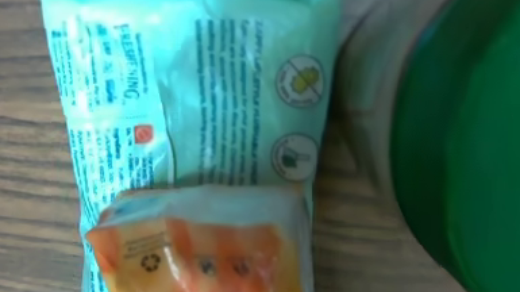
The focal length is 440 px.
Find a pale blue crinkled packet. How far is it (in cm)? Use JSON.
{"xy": [192, 45], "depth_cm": 10.9}
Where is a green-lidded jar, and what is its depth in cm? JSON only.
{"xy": [496, 91], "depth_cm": 5.3}
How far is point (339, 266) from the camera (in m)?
0.153
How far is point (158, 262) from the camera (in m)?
0.101
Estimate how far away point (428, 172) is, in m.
0.062
